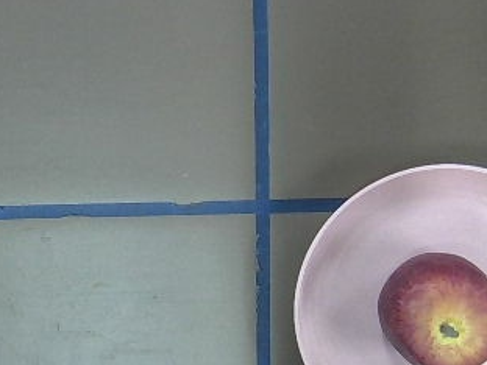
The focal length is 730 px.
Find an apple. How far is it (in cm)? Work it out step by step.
Pixel: (440, 309)
Edge pixels: (401, 354), (483, 273)
Apparent span = sqrt((483 - 401)**2 + (354 - 273)**2) = 115 px
True span ~ 7.0 cm
Depth = focal length * true span / apparent span = 730 * 7.0 / 115 = 44.4 cm
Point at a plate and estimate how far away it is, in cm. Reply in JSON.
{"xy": [475, 212], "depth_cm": 49.4}
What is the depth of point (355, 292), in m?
0.510
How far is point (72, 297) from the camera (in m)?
0.530
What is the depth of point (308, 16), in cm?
49.4
